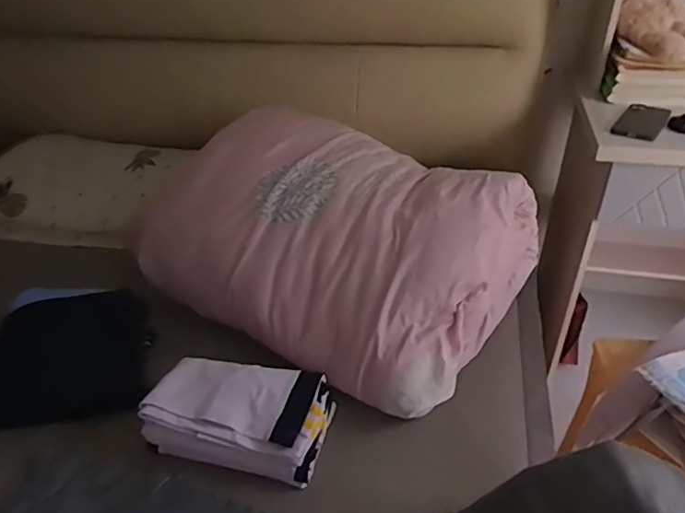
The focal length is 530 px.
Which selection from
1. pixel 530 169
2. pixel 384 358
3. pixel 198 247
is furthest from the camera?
pixel 530 169

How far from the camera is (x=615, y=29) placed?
1.166 metres

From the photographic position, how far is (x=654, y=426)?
2.689ft

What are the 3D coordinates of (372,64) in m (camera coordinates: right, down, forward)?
(0.085, -0.539, 1.496)

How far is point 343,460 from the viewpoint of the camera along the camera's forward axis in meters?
0.782

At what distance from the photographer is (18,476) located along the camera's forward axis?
76.2 centimetres

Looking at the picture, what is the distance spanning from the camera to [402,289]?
0.817 meters

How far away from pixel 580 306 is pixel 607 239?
25.3 centimetres

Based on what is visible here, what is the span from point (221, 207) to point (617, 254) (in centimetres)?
130.7

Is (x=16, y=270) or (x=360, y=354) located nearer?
(x=360, y=354)

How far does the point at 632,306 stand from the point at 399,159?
1071 millimetres

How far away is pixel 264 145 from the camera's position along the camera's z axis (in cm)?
104.7

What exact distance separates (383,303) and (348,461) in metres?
0.239

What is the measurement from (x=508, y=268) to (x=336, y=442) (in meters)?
0.446

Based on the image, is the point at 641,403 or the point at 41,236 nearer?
the point at 641,403

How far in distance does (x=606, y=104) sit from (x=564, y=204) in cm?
48.4

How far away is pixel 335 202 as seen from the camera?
37.13 inches

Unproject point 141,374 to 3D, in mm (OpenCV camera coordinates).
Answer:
(-349, 205, 926)

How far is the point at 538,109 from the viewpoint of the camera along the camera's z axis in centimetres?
144.2

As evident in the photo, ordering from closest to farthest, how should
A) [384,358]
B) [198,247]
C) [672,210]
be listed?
[384,358]
[198,247]
[672,210]

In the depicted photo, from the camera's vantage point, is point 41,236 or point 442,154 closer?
point 41,236

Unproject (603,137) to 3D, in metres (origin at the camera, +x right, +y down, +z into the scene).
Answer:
(0.507, -0.231, 1.039)

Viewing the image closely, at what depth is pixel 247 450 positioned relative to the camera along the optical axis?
72.3cm
